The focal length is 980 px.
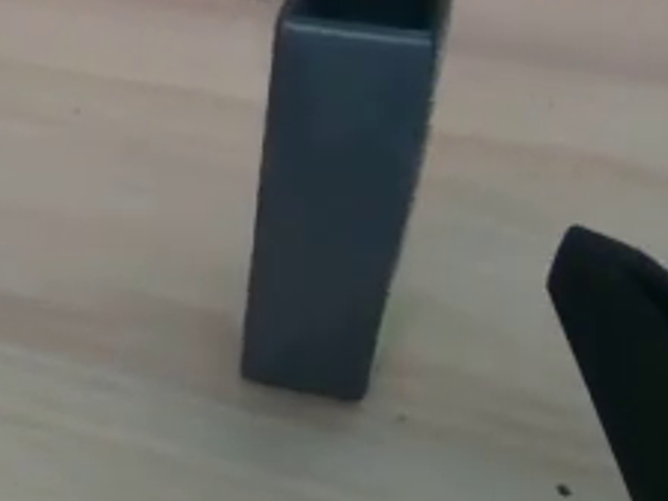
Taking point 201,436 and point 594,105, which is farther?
point 594,105

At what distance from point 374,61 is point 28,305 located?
134 millimetres

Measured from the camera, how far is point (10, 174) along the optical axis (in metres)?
0.346

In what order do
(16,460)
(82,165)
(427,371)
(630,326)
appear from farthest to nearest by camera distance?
(82,165) > (427,371) > (16,460) > (630,326)

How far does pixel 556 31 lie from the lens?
0.498m

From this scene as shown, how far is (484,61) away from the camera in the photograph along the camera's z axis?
18.19 inches

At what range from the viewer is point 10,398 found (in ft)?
0.819

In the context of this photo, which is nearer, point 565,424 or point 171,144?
point 565,424

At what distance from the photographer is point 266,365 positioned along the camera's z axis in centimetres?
25.6

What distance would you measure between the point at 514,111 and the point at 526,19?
10.5 centimetres

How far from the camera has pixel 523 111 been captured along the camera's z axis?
42.0 centimetres

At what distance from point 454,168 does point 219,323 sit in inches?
5.04

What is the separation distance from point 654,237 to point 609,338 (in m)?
0.242

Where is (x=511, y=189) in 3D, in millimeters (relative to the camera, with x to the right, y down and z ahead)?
(59, -20, 368)

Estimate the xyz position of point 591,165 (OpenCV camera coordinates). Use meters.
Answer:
(0.089, -0.029, 0.388)

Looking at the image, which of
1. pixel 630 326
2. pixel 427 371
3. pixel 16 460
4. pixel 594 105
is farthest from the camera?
pixel 594 105

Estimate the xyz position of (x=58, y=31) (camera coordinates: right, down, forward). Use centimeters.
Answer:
(-13.1, -10.4, 46.0)

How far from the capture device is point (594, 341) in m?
0.121

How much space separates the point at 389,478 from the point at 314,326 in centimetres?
4.1

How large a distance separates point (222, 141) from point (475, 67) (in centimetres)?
13.2

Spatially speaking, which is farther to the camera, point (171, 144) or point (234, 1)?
point (234, 1)

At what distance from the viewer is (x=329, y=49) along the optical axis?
210mm

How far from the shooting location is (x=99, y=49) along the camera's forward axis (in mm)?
446
